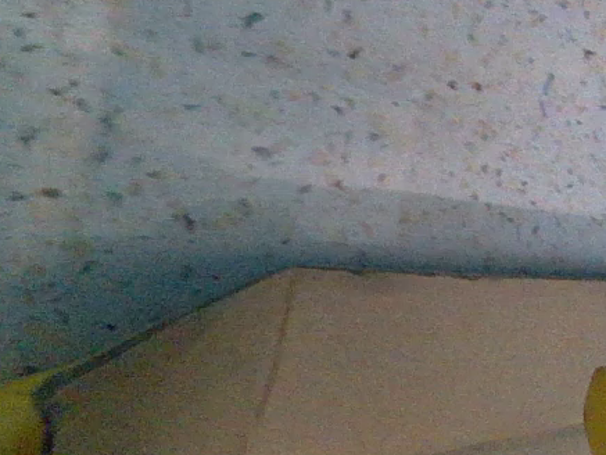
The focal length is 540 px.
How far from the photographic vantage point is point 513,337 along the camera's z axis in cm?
14.6

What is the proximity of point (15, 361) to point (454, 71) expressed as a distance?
0.108 m

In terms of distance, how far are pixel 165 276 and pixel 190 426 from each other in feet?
0.095

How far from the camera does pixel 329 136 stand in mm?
115

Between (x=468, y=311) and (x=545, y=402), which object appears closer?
(x=468, y=311)

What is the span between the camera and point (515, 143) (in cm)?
14.0

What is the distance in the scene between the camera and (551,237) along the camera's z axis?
0.501 ft

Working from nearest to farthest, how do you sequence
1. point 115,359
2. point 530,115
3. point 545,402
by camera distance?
point 115,359
point 530,115
point 545,402

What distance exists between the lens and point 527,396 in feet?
0.521

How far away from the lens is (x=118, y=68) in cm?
9.4

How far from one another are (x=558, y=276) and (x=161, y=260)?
11.6cm

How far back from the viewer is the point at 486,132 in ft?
0.440

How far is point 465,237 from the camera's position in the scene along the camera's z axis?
13.7 cm

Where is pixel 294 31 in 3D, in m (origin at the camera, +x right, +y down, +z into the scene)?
(-0.002, -0.039, 0.107)

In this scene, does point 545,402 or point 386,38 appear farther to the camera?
point 545,402

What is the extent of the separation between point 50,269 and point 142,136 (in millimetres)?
28

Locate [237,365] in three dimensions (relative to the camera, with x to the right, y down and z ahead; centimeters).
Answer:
(-1.3, 2.7, 10.9)

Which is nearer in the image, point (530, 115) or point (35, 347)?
point (35, 347)

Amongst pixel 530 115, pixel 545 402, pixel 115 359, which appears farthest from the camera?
pixel 545 402

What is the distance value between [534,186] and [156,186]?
102mm

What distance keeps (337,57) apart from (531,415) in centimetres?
12.4

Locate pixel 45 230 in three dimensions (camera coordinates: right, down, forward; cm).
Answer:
(-4.3, 0.0, 9.5)

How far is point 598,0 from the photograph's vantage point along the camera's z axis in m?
0.144
